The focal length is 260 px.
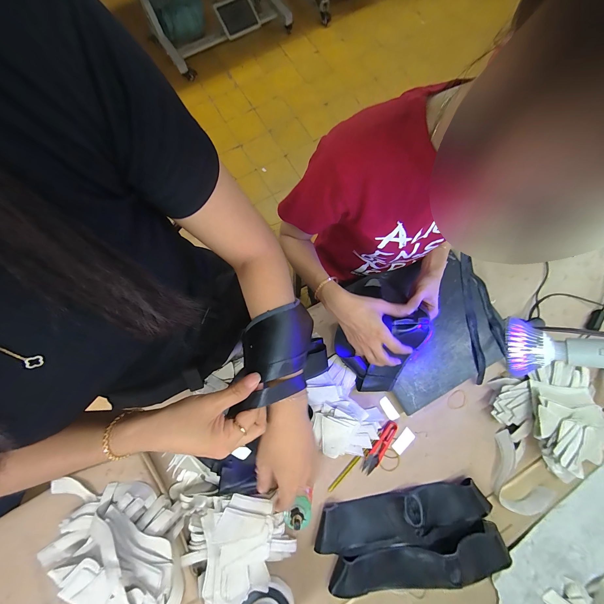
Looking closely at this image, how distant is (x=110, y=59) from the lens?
0.460 feet

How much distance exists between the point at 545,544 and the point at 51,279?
35.28 inches

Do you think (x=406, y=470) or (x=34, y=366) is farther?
(x=406, y=470)

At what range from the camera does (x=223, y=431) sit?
0.254m

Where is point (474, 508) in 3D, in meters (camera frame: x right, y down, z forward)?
(0.343, 0.409, 0.514)

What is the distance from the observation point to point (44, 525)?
48.2 cm

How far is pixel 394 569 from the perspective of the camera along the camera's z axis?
1.645 ft

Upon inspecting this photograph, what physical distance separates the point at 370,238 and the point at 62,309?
408 millimetres

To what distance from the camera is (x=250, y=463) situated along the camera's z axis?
1.622 feet

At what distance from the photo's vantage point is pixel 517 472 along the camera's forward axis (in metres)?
0.550

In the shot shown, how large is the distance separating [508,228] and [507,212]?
2.9cm

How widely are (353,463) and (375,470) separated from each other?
0.153 feet

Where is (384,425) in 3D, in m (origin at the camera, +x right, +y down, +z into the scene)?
(0.178, 0.266, 0.558)

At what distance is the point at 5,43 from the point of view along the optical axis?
0.115m

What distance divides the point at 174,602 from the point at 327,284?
2.040ft

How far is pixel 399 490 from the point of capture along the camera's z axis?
1.736ft

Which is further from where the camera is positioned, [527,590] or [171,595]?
[527,590]

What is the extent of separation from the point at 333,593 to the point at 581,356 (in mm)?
580

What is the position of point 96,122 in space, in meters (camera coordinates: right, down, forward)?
(-0.116, -0.102, 0.147)

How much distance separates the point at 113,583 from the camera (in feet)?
1.373

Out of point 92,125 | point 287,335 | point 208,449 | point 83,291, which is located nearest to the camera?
point 92,125

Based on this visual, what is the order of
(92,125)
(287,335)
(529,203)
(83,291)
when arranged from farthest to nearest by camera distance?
(529,203) → (287,335) → (83,291) → (92,125)

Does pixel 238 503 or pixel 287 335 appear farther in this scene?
pixel 238 503
